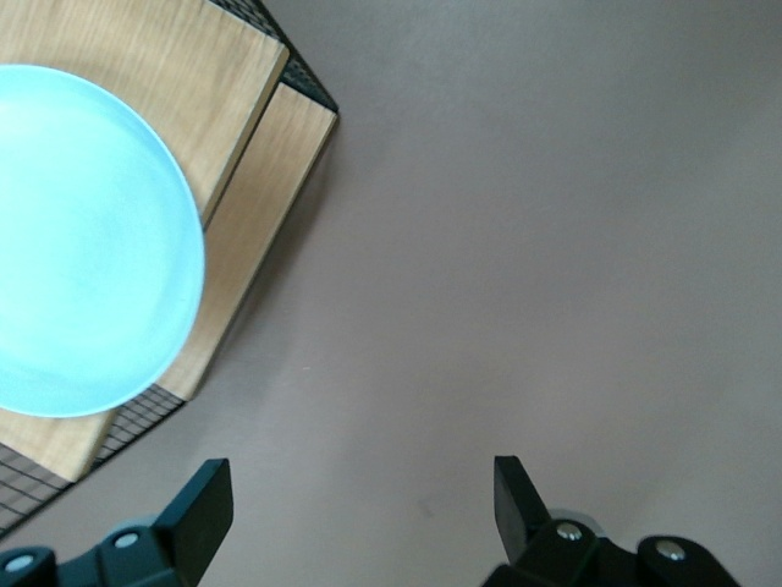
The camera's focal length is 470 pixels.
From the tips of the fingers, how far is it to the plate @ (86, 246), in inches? 8.2
